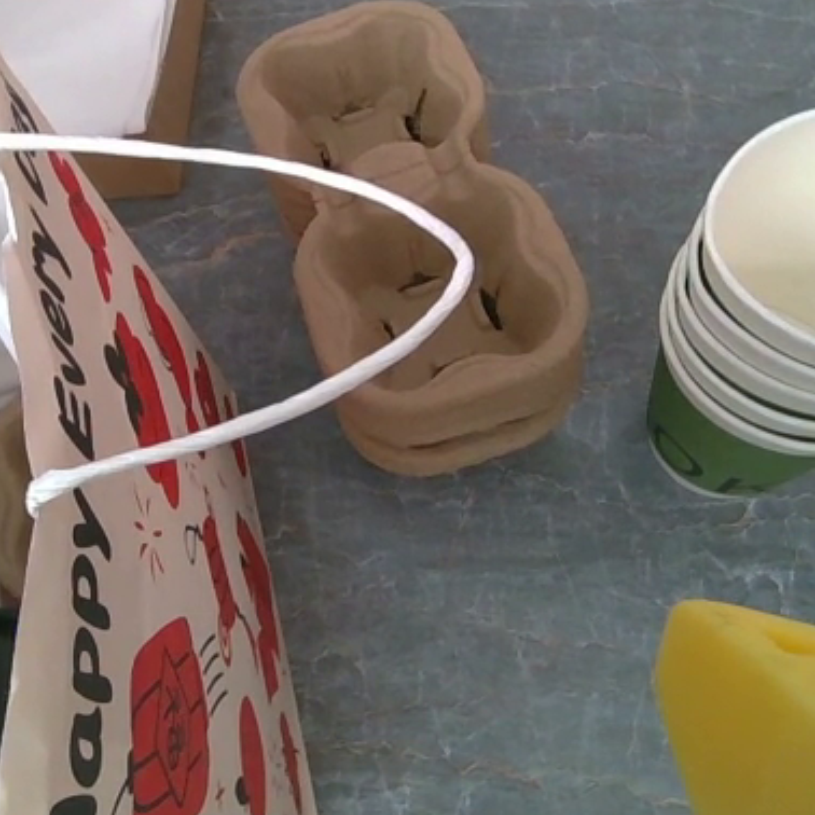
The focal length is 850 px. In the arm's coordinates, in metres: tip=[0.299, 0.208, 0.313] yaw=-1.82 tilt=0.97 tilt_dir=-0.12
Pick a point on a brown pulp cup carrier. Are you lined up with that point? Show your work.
Brown pulp cup carrier: at (354, 80)
Where the gripper would land if it went straight down: (436, 749)
Error right in the picture: about -0.011 m
Error up in the picture: about 0.296 m
Picture right, in the arm's axes = (cos(yaw), sin(yaw)) = (cos(-1.82), sin(-1.82)) = (-0.247, -0.969)
Picture up, in the arm's axes = (-sin(yaw), cos(yaw)) = (0.969, -0.247)
Move = error right * picture right + error up * picture up = -0.011 * (-0.247, -0.969) + 0.296 * (0.969, -0.247) = (0.290, -0.062) m
Target = tip + move = (0.299, 0.208) + (0.290, -0.062) = (0.589, 0.146) m
Distance to move = sqrt(0.290^2 + (-0.062)^2) = 0.297 m
Lined up (within 0.02 m)? 0.297 >= 0.02, so no
